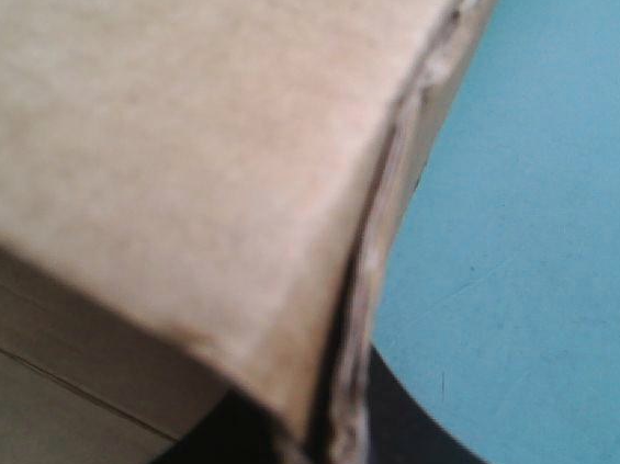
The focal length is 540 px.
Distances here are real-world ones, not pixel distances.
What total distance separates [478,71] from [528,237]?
10.5 centimetres

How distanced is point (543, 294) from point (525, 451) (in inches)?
2.70

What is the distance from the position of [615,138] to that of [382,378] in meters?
0.257

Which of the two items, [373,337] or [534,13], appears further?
[534,13]

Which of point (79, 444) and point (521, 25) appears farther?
point (521, 25)

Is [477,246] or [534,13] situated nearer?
[477,246]

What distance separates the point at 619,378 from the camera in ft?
0.764

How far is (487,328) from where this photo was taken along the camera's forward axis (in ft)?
0.786

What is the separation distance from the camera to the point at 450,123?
29.0 cm

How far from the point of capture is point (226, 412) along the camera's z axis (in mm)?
83

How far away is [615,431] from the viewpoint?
0.223m

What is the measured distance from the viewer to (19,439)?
20.9 cm

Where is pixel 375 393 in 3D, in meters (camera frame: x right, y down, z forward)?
(0.011, 0.026, 0.089)

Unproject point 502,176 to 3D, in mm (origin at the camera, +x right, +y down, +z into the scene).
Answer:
(97, -28, 276)

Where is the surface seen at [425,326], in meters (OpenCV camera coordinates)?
(0.050, 0.041, 0.238)

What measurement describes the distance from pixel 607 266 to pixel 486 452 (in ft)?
0.350

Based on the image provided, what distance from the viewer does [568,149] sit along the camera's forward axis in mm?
285

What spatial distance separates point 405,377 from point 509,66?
19.1 centimetres

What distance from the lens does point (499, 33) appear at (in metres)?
0.321

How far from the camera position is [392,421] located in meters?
0.080

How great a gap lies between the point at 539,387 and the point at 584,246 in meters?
0.074
